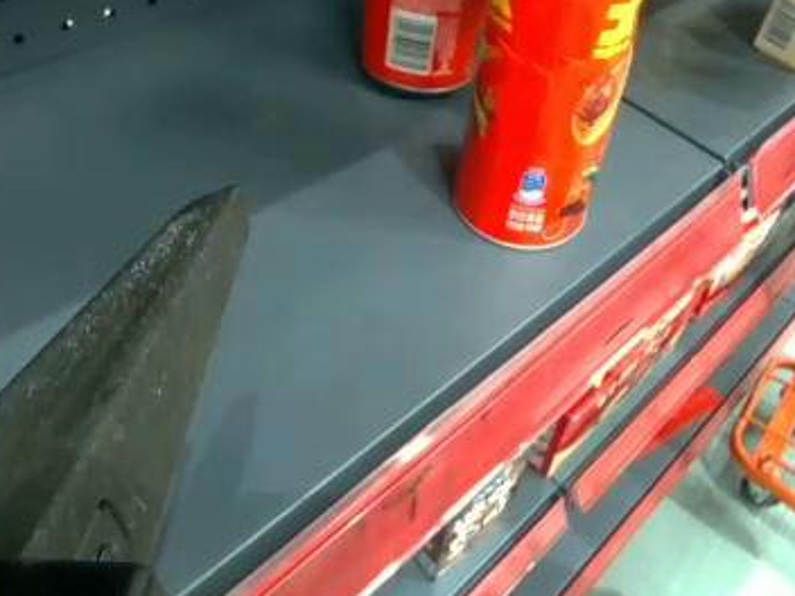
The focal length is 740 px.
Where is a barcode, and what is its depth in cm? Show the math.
Position in the image: (412, 25)
Edge pixels: (408, 72), (415, 13)
Span in pixels = √((415 - 408)² + (72 - 13)²) = 59 px
True span ≈ 3.0 cm
Depth = focal length · true span / span in pixels = 740 · 3.0 / 59 = 37.6 cm
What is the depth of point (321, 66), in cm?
42.1
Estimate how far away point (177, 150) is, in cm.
35.3
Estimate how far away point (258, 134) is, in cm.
37.0
